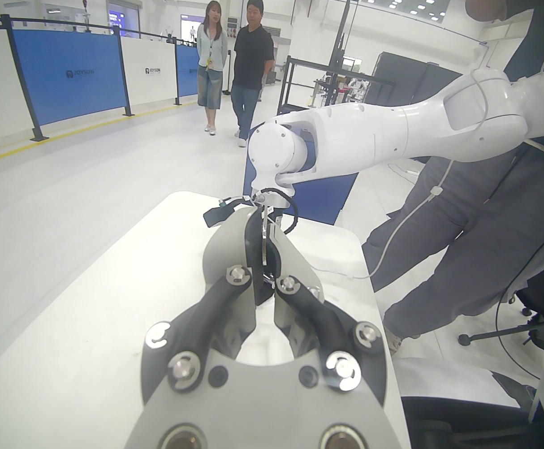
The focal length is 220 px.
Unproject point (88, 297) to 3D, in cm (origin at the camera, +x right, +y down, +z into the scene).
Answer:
(-32.1, 12.8, 35.1)

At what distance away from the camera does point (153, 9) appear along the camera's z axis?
5.105 m

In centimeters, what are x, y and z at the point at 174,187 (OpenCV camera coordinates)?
(-84.9, -31.8, 184.7)

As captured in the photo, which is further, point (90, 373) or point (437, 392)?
point (437, 392)

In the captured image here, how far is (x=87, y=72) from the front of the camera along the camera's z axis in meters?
2.463

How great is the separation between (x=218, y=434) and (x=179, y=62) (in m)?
5.380

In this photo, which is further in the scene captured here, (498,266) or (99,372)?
(498,266)

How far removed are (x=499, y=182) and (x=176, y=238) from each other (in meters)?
0.809

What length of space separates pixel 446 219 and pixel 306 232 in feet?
1.399

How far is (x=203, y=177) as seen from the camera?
6.808 feet

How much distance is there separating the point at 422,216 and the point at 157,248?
77.1cm

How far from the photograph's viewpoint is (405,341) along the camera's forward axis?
112.3cm

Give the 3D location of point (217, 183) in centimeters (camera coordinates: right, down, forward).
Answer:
(-51.6, -39.3, 203.2)

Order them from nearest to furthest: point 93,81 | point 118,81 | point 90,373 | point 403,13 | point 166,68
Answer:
1. point 90,373
2. point 93,81
3. point 118,81
4. point 166,68
5. point 403,13

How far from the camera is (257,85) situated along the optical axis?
8.877 ft

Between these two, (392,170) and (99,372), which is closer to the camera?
(99,372)

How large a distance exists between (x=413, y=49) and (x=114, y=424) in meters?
7.114

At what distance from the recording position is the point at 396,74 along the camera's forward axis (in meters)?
3.541

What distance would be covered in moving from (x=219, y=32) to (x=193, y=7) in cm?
436.8

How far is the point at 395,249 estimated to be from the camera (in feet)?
2.555

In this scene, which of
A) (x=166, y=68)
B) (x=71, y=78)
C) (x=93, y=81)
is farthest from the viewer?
(x=166, y=68)

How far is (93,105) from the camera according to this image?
2.700 m

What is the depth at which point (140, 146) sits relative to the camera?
244.8 cm
